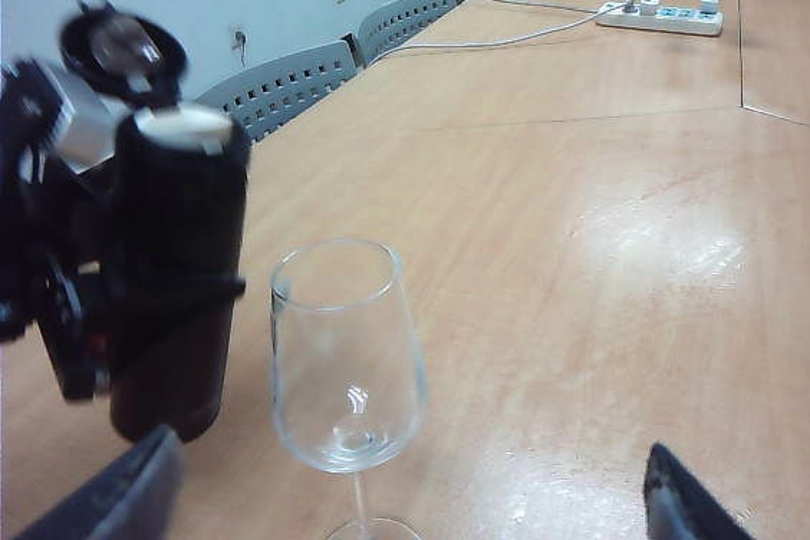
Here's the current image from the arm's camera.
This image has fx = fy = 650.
What's the spacing between the jaw tips and the thermos cup at (173, 267)?
Answer:
27.5 cm
